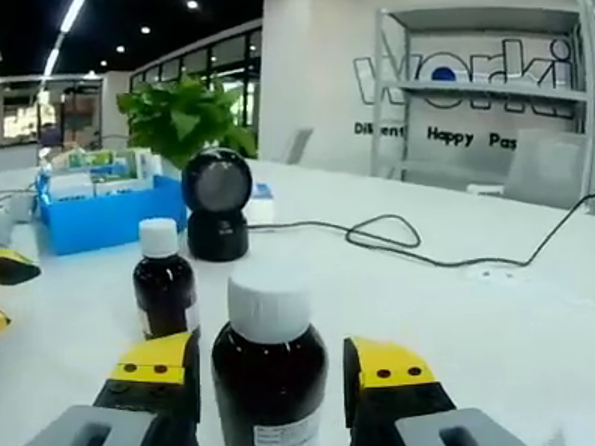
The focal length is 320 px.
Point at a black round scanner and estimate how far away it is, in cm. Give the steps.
Pixel: (215, 206)
Endpoints: (187, 204), (245, 204)
Span in the image = 245 - 187 = 58 px
Physical span: about 7.3 cm
Depth = focal length * physical span / span in the image = 320 * 7.3 / 58 = 40.3 cm
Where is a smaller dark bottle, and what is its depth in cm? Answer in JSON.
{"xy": [163, 283], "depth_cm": 20.7}
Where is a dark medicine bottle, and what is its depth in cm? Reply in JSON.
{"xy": [269, 389], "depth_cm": 9.6}
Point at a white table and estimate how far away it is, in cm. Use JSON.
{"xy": [510, 343], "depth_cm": 19.8}
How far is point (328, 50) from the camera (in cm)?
297.8
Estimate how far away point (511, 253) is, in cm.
38.1
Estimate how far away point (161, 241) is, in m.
0.210
